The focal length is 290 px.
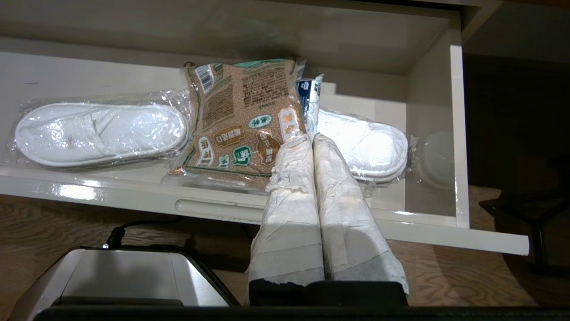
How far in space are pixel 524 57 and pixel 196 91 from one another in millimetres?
1044

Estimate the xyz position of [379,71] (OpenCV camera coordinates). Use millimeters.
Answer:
(178, -169, 530)

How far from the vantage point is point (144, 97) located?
519 mm

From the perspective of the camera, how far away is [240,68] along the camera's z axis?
47.0 centimetres

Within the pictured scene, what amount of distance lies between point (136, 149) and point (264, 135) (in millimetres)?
220

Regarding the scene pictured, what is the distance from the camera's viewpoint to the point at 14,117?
0.511 meters

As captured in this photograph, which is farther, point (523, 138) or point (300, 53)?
point (523, 138)

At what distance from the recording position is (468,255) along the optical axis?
0.830 meters

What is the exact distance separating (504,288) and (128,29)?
3.665 feet

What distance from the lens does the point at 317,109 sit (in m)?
0.437

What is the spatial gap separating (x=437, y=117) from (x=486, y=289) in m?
0.692

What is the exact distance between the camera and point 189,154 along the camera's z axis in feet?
1.522

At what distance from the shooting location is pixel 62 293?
571 millimetres

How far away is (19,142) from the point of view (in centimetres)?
45.7

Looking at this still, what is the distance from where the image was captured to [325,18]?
0.415m

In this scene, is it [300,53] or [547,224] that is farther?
[547,224]

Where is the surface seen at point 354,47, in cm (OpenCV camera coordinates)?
(11.6, -19.1, 47.4)

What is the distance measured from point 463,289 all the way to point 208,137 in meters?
0.823

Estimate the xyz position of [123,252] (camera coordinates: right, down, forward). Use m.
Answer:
(-0.334, 0.187, 0.587)

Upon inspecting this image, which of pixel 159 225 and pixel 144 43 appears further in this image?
pixel 159 225

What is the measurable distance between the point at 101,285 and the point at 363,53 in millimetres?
672
